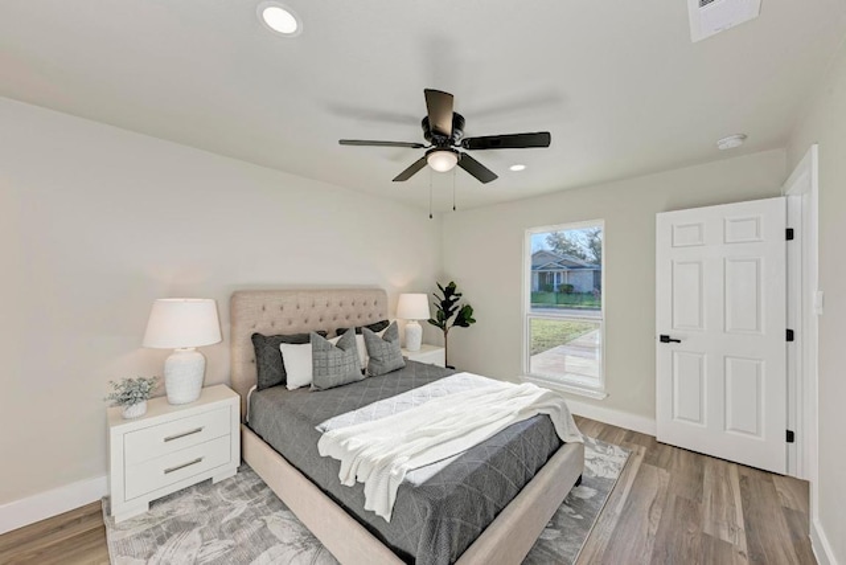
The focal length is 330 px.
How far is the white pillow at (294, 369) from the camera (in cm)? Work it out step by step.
Edge pixels: (295, 343), (295, 389)
True size ≈ 37.2 cm
Size in the image = 389 - 343 = 46 px
Distance from the camera = focal length · true size / size in the image = 330 · 37.2 / 46 = 266.9 cm
